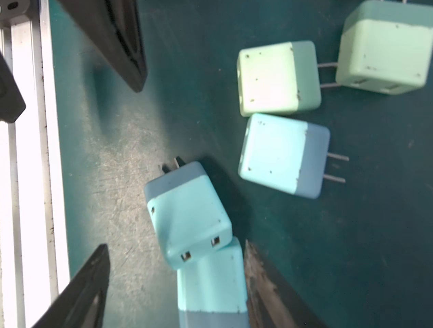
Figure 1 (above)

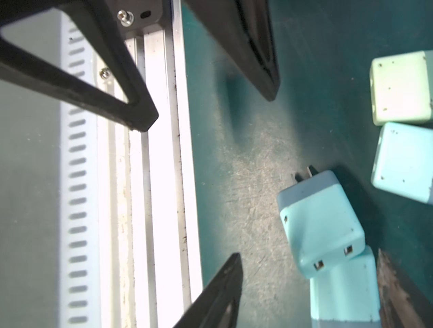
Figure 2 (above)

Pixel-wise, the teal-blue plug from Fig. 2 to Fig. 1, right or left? left
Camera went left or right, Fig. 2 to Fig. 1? right
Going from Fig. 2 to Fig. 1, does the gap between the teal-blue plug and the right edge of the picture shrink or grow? grow
